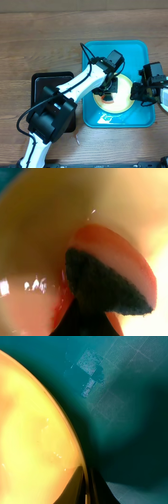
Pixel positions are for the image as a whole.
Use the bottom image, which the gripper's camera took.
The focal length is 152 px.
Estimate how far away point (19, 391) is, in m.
0.10
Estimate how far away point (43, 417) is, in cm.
10.0
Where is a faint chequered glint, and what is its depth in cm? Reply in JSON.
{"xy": [90, 364], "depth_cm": 8.6}
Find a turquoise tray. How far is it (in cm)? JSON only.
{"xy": [158, 429], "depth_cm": 8.3}
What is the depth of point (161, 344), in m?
0.07
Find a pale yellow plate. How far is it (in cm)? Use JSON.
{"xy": [9, 424], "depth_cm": 10.8}
